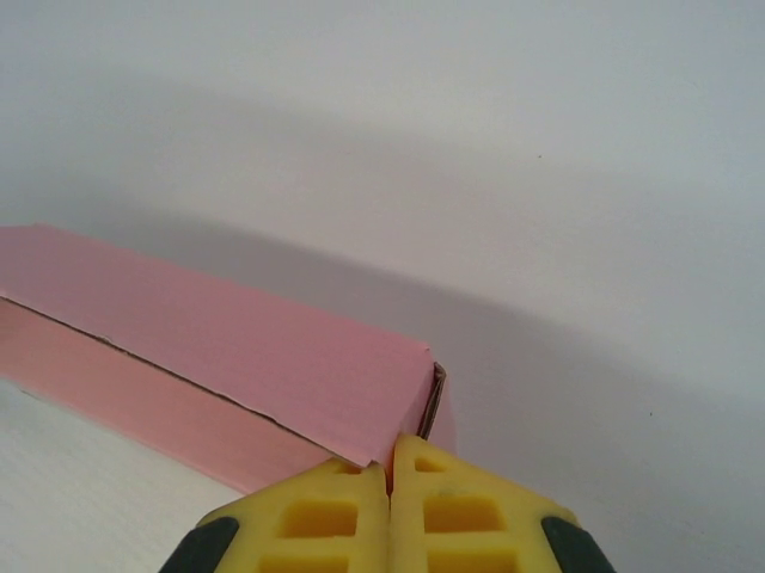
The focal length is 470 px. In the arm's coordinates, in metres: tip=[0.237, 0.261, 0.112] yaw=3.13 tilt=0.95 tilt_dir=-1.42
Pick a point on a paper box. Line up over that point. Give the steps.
Paper box: at (251, 384)
Where the gripper would land: (449, 493)
Offset right in the picture ~ -0.030 m
Offset up in the picture ~ 0.018 m
Picture right, in the arm's axes = (cos(yaw), sin(yaw)) = (cos(3.13), sin(3.13)) = (-1.000, 0.012)
Picture up, in the arm's axes = (-sin(yaw), cos(yaw)) = (-0.012, -1.000)
Move = offset right * picture right + offset up * picture up = -0.030 * (-1.000, 0.012) + 0.018 * (-0.012, -1.000) = (0.030, -0.018) m
Goal = tip + move = (0.237, 0.261) + (0.030, -0.018) = (0.267, 0.243) m
Distance to move = sqrt(0.030**2 + (-0.018)**2) = 0.035 m
Lined up before the move (within 0.02 m)? 0.035 >= 0.02, so no
